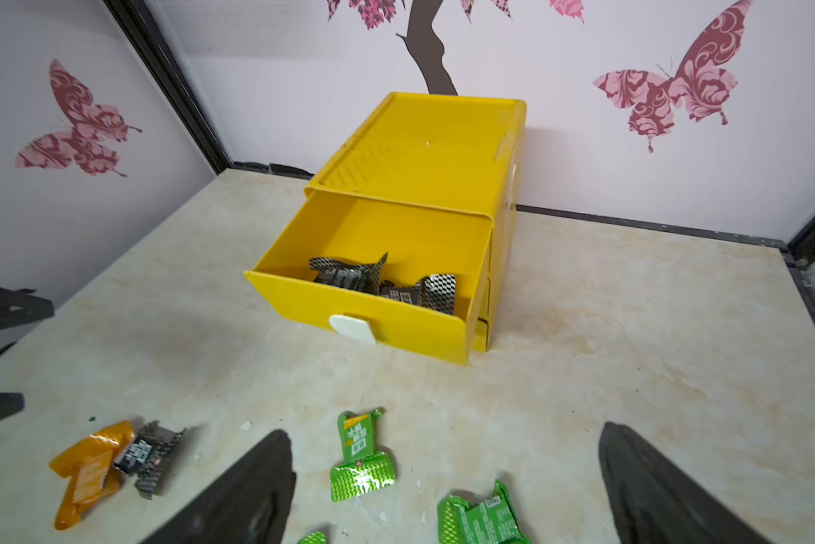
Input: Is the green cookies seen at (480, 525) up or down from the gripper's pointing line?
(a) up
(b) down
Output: b
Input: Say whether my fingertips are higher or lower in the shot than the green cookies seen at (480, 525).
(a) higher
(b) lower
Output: a
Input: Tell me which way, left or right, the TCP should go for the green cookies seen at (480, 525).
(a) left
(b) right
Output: b
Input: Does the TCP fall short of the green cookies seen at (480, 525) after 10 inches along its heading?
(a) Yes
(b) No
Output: b
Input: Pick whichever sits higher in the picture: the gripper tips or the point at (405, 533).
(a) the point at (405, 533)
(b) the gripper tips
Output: b
